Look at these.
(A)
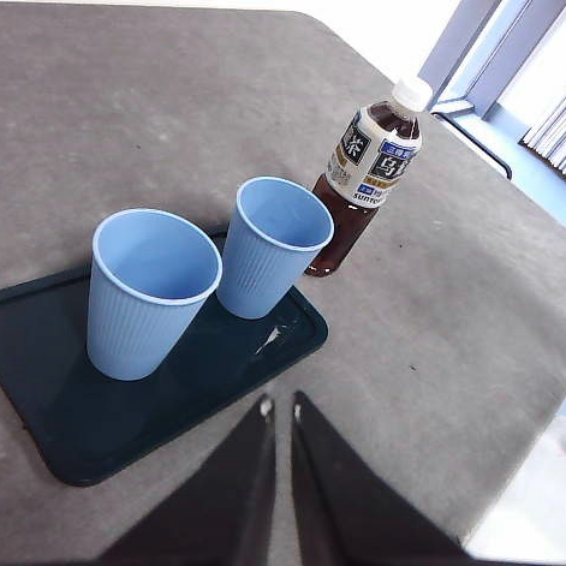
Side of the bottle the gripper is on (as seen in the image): left
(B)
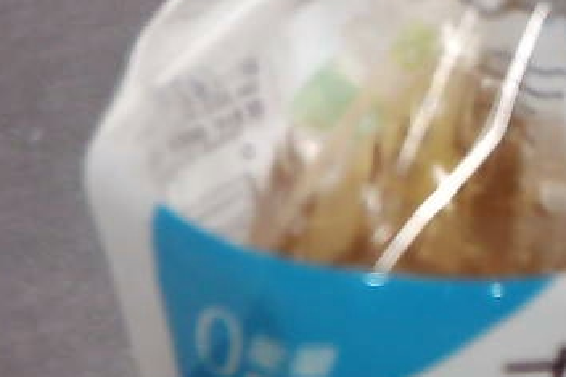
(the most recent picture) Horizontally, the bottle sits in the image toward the right.
